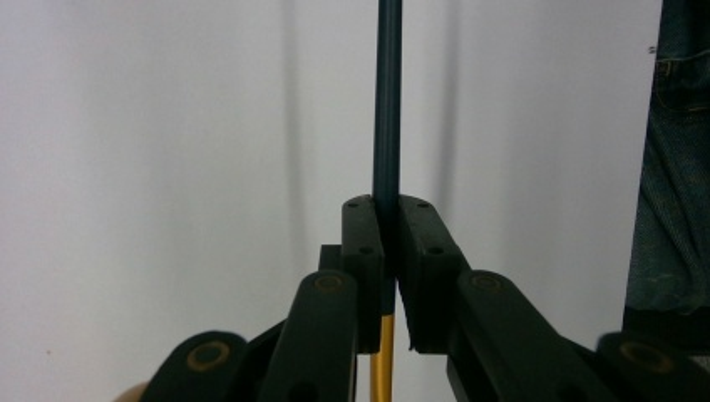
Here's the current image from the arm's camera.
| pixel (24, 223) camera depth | 217 mm |
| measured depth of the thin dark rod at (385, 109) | 86 mm |
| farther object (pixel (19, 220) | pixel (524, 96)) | pixel (19, 220) |
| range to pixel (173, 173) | 202 mm |
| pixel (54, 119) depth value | 202 mm |
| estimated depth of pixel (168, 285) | 215 mm |
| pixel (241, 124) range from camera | 193 mm |
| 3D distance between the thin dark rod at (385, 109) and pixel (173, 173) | 159 mm |
